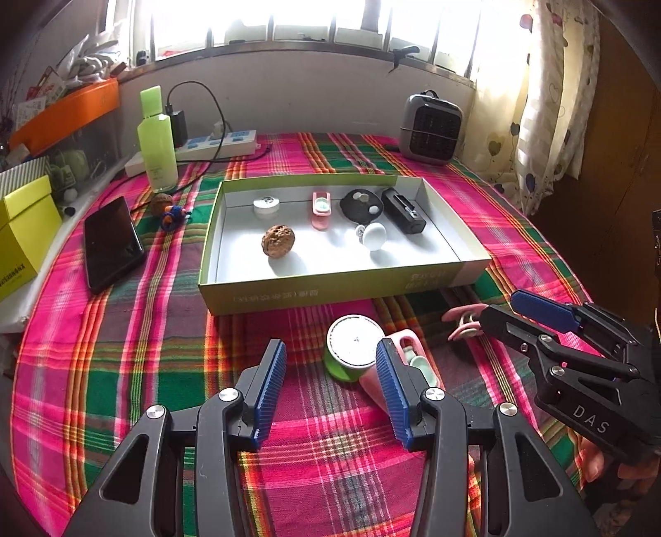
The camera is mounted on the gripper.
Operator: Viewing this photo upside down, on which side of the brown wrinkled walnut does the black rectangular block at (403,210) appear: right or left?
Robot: left
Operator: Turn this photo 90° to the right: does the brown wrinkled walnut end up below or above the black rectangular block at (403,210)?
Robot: above
